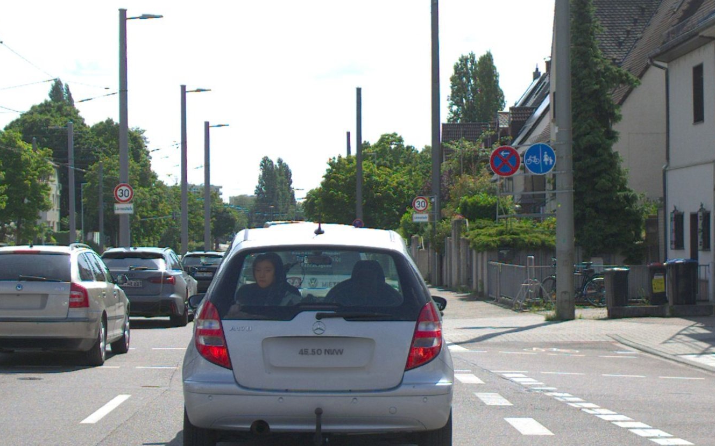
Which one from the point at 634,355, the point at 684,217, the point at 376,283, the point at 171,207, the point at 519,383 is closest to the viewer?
the point at 376,283

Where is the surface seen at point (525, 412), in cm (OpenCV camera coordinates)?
(146, 164, 1602)

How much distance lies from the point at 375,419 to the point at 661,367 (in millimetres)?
12821

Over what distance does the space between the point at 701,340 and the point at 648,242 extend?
22.7m

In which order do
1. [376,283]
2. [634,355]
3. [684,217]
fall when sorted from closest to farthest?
1. [376,283]
2. [634,355]
3. [684,217]

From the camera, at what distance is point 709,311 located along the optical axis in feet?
115

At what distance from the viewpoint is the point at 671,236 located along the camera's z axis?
5106 centimetres

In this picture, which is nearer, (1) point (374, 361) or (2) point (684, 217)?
(1) point (374, 361)

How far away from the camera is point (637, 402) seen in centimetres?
1741

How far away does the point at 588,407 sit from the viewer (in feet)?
54.6

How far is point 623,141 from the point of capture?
49.8m

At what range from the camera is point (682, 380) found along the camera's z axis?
21097 millimetres

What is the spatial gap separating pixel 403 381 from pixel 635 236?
40007 mm

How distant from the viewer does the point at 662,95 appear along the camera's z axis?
58.2 meters

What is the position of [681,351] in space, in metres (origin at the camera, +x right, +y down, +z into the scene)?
(4.65, 1.83, 26.54)

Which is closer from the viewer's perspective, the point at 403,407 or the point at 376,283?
the point at 403,407

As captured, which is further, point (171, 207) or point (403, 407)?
point (171, 207)

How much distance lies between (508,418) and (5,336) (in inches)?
301

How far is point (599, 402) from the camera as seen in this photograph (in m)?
17.4

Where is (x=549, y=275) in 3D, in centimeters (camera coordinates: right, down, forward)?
(426, 116, 4103)

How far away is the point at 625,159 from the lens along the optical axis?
5011 cm

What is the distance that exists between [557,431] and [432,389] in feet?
11.6

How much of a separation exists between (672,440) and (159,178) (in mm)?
43774
